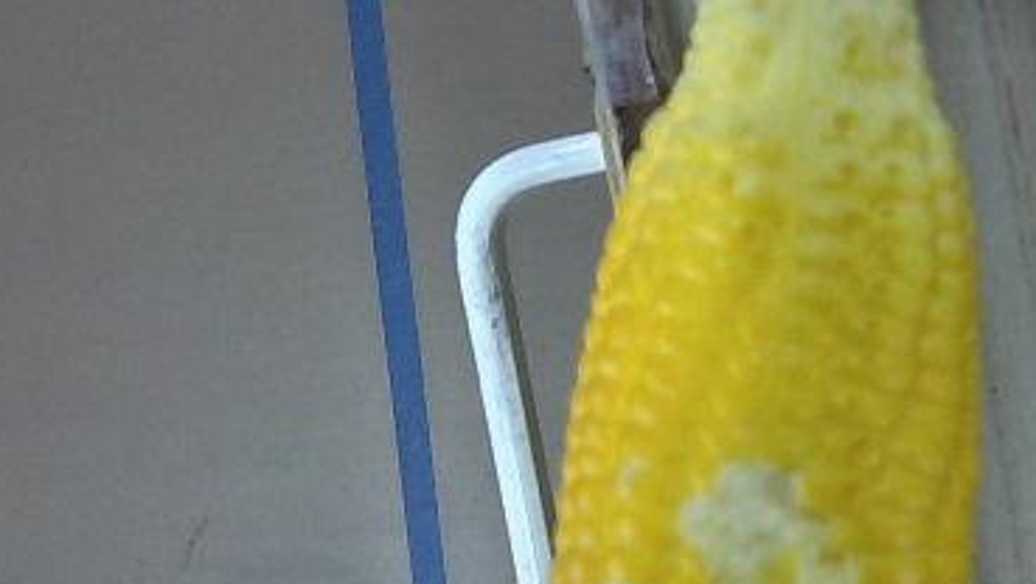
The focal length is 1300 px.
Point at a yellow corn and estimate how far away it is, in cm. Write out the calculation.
Location: (762, 568)
Edges: (572, 421), (978, 452)
Size in pixels = sqrt((978 - 572)^2 + (452 - 421)^2) = 407 px
Actual size ≈ 4.4 cm
Distance = focal length * actual size / size in pixels = 1300 * 4.4 / 407 = 14.1 cm
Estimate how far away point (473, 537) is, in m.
0.40
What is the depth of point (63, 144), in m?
0.39
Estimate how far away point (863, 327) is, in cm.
13.4
